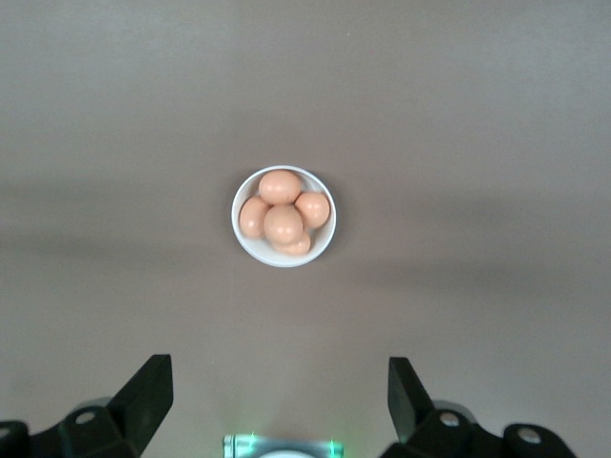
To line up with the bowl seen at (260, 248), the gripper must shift left.
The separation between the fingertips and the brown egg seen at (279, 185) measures 26.7 cm.
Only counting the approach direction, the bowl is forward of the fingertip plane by 28.2 cm.
